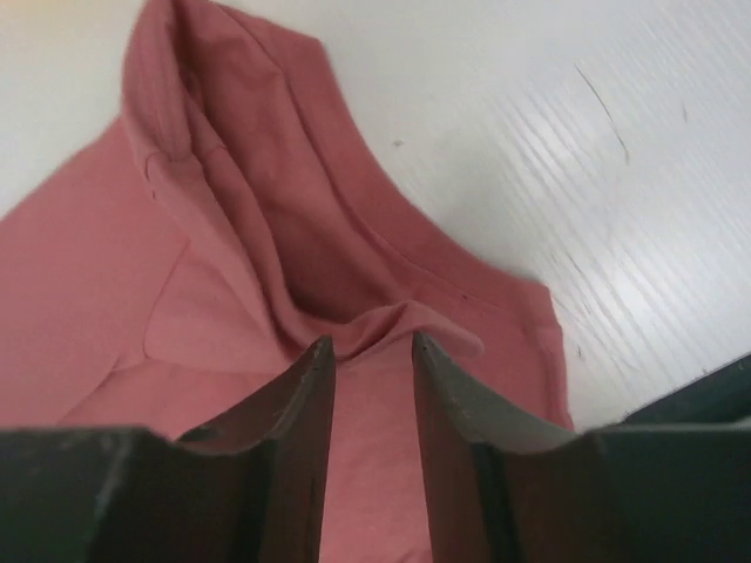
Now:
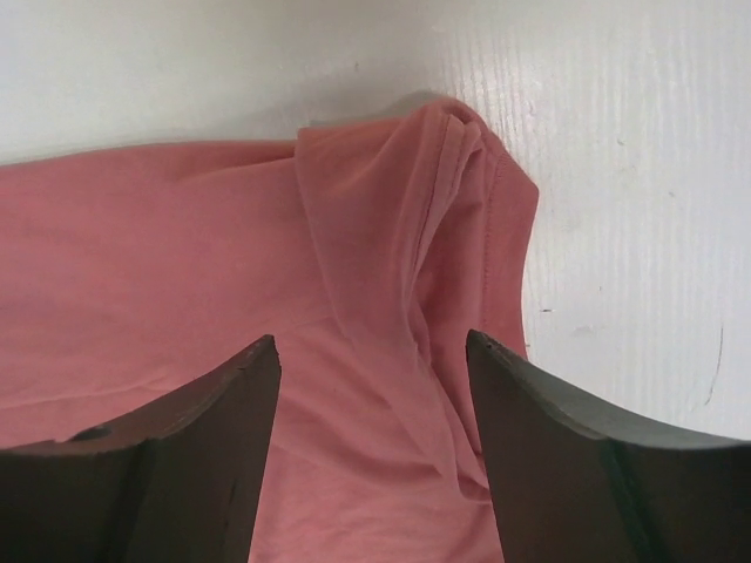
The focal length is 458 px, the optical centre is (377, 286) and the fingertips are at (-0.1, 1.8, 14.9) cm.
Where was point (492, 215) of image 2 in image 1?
[288, 77]
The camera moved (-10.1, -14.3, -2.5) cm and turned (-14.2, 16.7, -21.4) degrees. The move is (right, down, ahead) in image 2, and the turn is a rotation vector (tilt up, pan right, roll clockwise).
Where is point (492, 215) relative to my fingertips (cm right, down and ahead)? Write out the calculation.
Same point in image 1: (288, 77)
Lens distortion: small
Without the rotation = (288, 77) rotated by (14.2, -16.7, 21.4) degrees = (244, -161)
Disparity in y = -161 - 215 = -376 px
Pixels from centre = -161 - 286 = -447 px
Depth = (focal length * move down - pixels from centre * move ahead) / disparity = (458 * (-14.3) - (-447) * (-2.5)) / (-376) = (-6549.4 - 1117.5) / (-376) = -7666.9 / (-376) = 20.4 cm
Right of the camera = (x - centre x) * depth / focal length = (492 - 377) * 20.4 / 458 = 5.1 cm
Down from the camera = (y - centre y) * depth / focal length = (215 - 286) * 20.4 / 458 = -3.2 cm
From the fingertips = (right, down, depth) - fingertips = (5.1, -3.2, 20.4) - (-0.1, 1.8, 14.9) = (5.2, -5.0, 5.5) cm
Between the fingers? no
